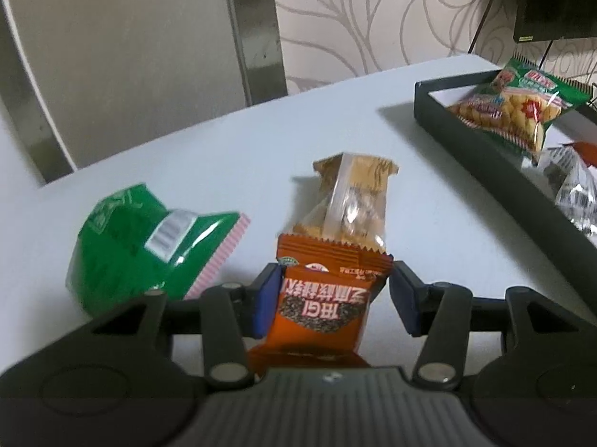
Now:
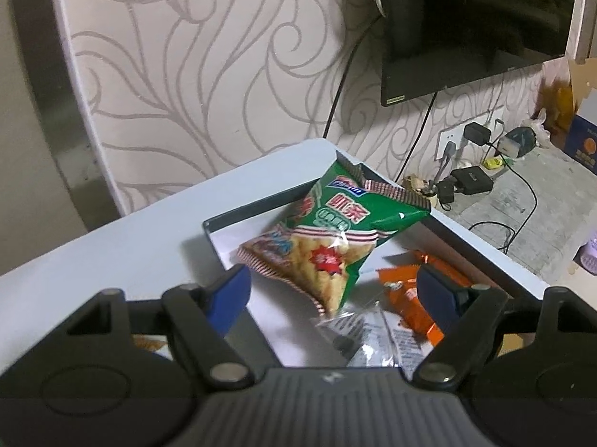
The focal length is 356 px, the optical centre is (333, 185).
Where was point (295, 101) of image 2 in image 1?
[442, 26]
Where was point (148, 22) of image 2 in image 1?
out of view
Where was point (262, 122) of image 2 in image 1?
[414, 39]
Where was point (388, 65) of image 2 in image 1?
[525, 6]
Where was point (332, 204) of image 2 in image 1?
[529, 76]
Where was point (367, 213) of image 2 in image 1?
[555, 85]
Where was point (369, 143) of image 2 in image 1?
hidden
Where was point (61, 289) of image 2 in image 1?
[248, 141]
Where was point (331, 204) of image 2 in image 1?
[528, 76]
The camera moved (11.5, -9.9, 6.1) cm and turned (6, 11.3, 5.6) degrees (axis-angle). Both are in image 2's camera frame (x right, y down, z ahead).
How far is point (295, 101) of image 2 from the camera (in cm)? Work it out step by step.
In image 1: (442, 26)
Lens distortion: too large to triangulate
Depth by eye ≈ 57.2 cm
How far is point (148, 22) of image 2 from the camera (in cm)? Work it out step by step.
In image 1: out of view, so can't triangulate
Depth by eye ≈ 37.0 cm
